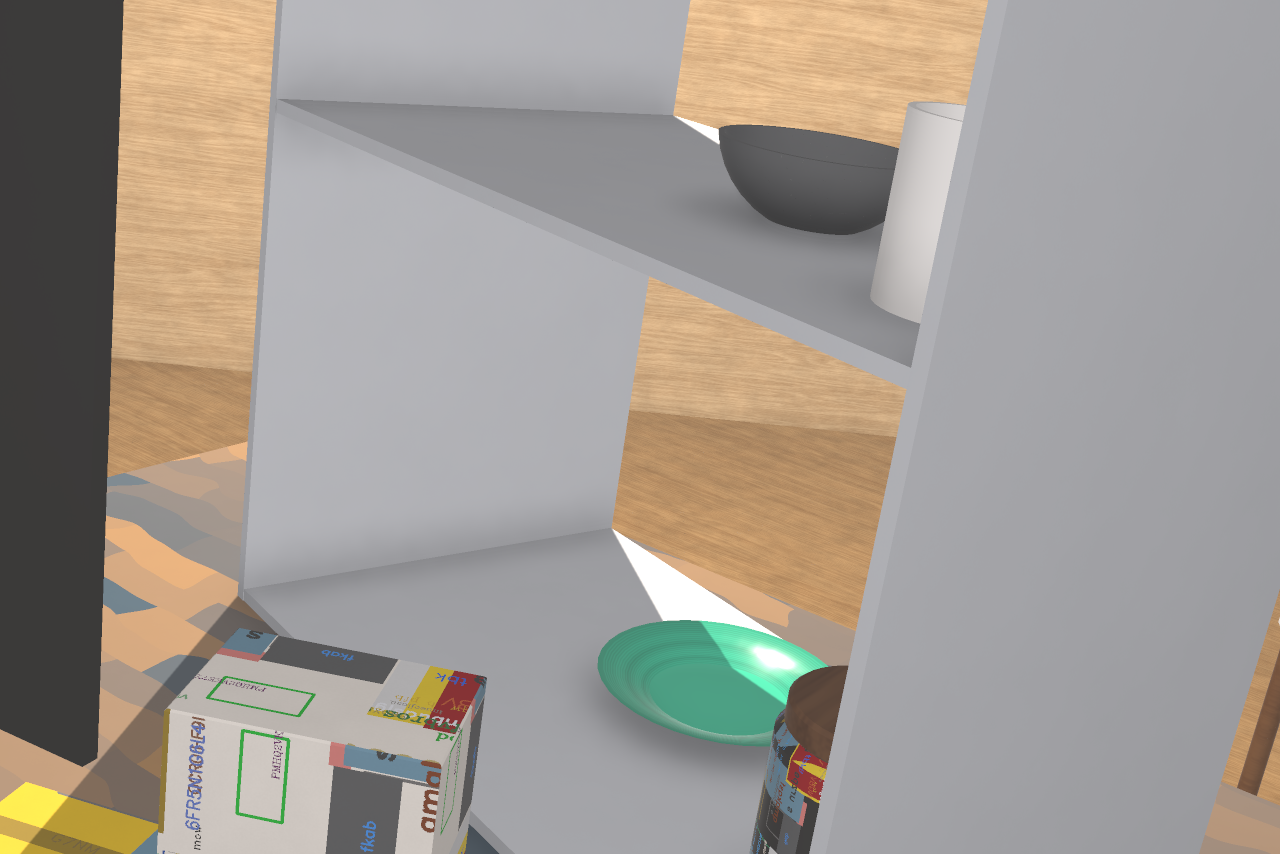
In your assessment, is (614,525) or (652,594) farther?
(614,525)

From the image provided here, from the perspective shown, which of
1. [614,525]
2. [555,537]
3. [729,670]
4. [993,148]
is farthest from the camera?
[614,525]

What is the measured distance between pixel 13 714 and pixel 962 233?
40.9cm

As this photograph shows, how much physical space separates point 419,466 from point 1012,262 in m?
0.59

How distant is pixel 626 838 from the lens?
791mm

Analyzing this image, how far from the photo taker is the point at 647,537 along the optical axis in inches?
126.65

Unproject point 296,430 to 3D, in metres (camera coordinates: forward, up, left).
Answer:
(0.975, -0.002, 0.217)

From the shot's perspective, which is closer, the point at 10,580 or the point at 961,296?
the point at 961,296

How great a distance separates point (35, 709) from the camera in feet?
1.99

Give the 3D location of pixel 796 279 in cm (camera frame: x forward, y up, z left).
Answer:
(63.9, 6.1, -6.5)

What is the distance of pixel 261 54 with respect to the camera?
141.56 inches

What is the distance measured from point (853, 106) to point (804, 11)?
0.860 feet

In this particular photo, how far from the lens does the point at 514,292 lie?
1.04 m

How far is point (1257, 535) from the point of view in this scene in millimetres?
720

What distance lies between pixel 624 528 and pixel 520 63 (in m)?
2.30

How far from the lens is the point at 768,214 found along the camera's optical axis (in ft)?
2.43

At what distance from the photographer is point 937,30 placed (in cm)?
375.3
